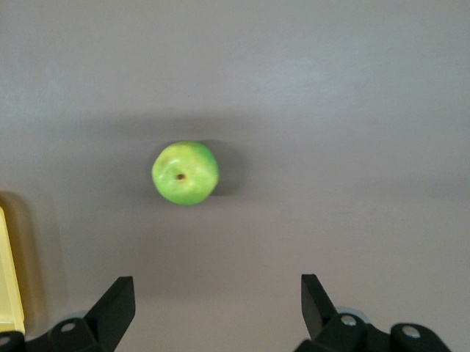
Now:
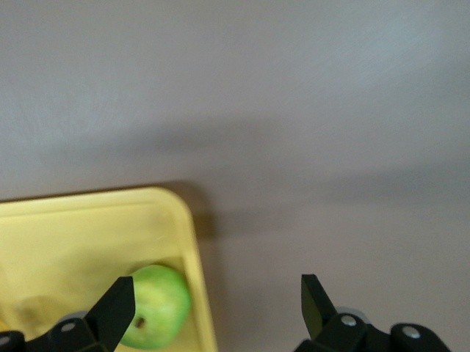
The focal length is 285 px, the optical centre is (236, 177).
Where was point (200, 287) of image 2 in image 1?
[10, 266]
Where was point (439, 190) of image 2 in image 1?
[175, 221]
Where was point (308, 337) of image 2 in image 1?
on the gripper
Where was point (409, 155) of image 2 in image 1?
[155, 196]
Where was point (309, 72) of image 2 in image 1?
[91, 135]
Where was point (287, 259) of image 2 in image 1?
[82, 254]
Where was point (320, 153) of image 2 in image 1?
[100, 186]
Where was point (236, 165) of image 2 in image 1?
[46, 186]
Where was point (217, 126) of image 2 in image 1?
[33, 158]
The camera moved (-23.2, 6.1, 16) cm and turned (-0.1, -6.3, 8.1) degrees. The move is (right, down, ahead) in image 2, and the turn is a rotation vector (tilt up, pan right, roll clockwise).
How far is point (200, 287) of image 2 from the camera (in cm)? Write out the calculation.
In image 1: (10, 266)
Lens distortion: small
Without the rotation = (10, 266) rotated by (0.1, 6.3, -8.1) degrees = (70, 286)
Disparity in x = 70 - 200 = -130 px
Pixels from centre = 70 - 236 = -166 px
Depth = (focal length * move right - pixels from centre * move ahead) / disparity = (285 * (-23.2) - (-166) * 16) / (-130) = (-6612 - (-2656)) / (-130) = -3956 / (-130) = 30.4 cm
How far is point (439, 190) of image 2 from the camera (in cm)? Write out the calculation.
In image 1: (175, 221)
Lens distortion: small
Without the rotation = (175, 221) rotated by (0.1, 6.3, -8.1) degrees = (214, 226)
Disparity in x = 214 - 439 = -225 px
Pixels from centre = 214 - 236 = -22 px
Depth = (focal length * move right - pixels from centre * move ahead) / disparity = (285 * (-23.2) - (-22) * 16) / (-225) = (-6612 - (-352)) / (-225) = -6260 / (-225) = 27.8 cm
